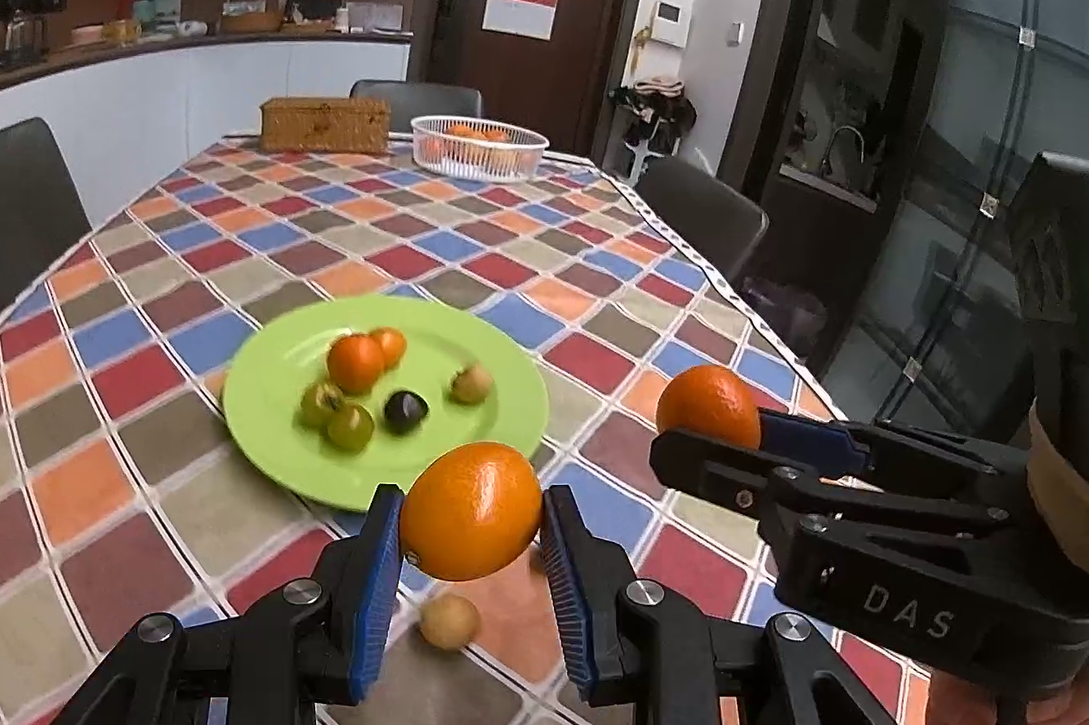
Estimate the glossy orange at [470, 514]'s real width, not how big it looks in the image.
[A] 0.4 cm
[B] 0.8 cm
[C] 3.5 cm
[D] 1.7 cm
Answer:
C
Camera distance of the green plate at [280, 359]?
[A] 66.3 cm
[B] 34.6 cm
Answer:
B
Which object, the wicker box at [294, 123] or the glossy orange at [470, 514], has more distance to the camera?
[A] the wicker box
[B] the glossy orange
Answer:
A
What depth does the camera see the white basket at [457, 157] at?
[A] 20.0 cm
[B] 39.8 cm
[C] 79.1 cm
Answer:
C
